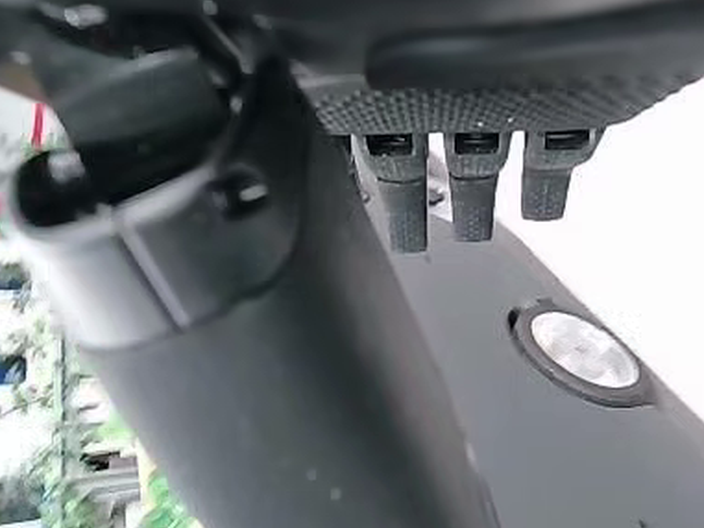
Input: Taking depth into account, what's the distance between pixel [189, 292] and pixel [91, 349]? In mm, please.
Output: 16
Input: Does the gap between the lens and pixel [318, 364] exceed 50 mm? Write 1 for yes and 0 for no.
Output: 1
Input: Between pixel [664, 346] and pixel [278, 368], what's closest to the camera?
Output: pixel [278, 368]
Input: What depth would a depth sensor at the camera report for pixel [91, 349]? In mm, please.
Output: 66
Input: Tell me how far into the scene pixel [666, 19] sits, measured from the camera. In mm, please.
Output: 52
